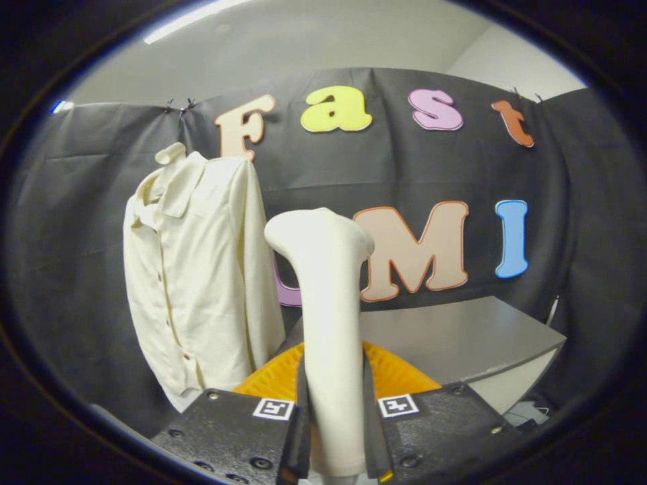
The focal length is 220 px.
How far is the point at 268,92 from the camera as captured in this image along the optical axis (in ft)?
2.08

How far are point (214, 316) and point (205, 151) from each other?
707 mm

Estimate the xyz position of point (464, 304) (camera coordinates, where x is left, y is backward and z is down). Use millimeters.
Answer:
(-347, -447, 173)

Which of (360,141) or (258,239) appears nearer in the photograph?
(258,239)

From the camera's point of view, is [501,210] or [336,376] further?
[501,210]

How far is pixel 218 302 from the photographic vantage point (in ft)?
0.96

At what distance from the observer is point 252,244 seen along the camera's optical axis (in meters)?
0.32

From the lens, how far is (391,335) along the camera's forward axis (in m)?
0.36

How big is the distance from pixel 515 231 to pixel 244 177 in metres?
0.80

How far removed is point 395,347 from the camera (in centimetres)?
31.6

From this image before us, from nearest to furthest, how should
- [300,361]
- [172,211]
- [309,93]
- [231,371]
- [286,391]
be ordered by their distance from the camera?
[286,391], [300,361], [231,371], [172,211], [309,93]

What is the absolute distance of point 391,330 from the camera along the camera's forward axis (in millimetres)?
384

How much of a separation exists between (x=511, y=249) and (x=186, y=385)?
1.01 m

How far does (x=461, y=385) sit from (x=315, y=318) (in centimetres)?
8.5

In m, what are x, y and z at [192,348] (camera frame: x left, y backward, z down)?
(0.239, -0.299, 0.212)

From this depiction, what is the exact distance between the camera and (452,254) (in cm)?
57.9

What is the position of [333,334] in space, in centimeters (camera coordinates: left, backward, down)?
(-0.5, -10.7, 5.5)

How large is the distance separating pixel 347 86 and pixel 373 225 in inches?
23.18

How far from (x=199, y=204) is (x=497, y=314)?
63.5 centimetres

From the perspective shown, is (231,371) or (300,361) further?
(231,371)

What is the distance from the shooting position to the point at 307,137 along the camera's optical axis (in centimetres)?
62.8

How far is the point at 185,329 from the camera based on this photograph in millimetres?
303

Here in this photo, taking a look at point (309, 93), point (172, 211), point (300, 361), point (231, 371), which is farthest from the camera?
point (309, 93)
